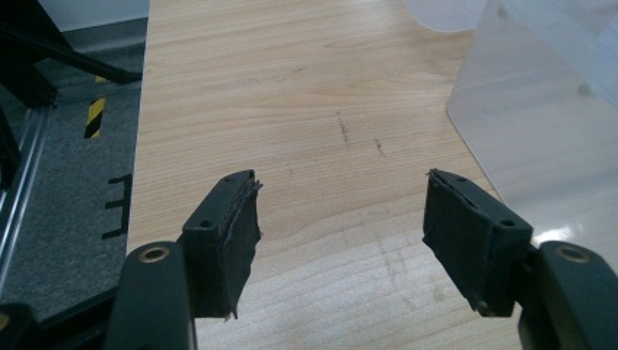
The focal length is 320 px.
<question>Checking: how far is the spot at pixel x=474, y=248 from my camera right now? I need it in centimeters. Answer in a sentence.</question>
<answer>The range from the camera to the spot at pixel x=474, y=248 is 7.7 cm.</answer>
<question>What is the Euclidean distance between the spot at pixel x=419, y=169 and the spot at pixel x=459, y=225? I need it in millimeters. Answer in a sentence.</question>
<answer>The straight-line distance between the spot at pixel x=419, y=169 and the spot at pixel x=459, y=225 is 130 mm.</answer>
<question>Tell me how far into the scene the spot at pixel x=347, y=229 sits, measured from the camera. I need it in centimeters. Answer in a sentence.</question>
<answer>The z-distance from the camera to the spot at pixel x=347, y=229 is 18.8 cm.</answer>
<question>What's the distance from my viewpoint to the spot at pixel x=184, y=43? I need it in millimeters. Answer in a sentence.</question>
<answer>The spot at pixel x=184, y=43 appears at a camera distance of 294 mm.</answer>
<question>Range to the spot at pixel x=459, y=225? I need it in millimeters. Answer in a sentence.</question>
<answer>From the viewpoint of this photo, the spot at pixel x=459, y=225 is 83 mm away.</answer>
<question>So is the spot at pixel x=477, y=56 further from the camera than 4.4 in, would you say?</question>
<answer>Yep</answer>
